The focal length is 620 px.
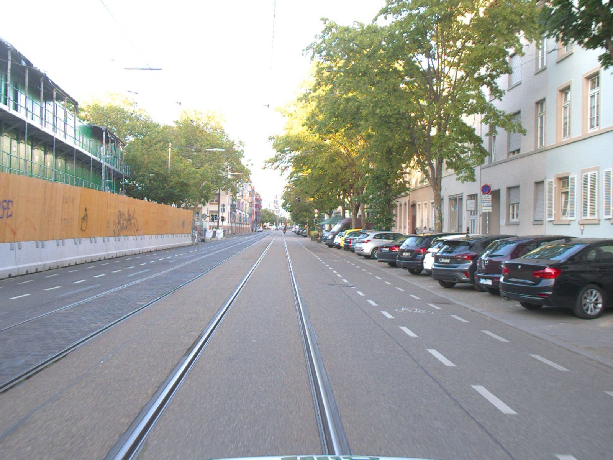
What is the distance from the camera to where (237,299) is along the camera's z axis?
13499mm

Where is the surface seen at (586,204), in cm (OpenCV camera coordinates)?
(1002, -88, 2230)

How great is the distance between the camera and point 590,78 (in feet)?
73.4

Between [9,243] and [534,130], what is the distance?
21.1 m

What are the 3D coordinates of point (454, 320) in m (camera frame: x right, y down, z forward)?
(2.78, 1.61, 11.65)

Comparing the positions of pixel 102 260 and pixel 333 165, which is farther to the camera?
pixel 333 165

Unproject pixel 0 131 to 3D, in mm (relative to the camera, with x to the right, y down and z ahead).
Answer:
(-14243, -4386, 28610)

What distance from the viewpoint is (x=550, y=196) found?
2509 cm

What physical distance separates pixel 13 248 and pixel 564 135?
2046 cm

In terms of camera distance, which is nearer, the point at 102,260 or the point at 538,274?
the point at 538,274

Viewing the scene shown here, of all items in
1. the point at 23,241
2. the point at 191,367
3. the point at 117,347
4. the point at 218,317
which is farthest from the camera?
the point at 23,241

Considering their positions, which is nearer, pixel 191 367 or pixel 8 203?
pixel 191 367

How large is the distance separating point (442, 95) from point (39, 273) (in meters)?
15.9

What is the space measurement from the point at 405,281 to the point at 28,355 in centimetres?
1510

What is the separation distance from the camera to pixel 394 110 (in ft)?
73.0

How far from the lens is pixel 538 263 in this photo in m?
12.1

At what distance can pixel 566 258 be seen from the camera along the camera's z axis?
12.0 meters

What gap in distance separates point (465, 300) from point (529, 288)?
3091 millimetres

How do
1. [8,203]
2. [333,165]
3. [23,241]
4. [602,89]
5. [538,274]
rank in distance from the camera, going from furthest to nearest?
[333,165], [602,89], [23,241], [8,203], [538,274]

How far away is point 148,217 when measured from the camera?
38.4 meters

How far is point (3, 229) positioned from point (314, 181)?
139ft

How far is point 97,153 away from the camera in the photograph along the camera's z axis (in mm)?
50760

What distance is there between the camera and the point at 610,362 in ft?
26.4
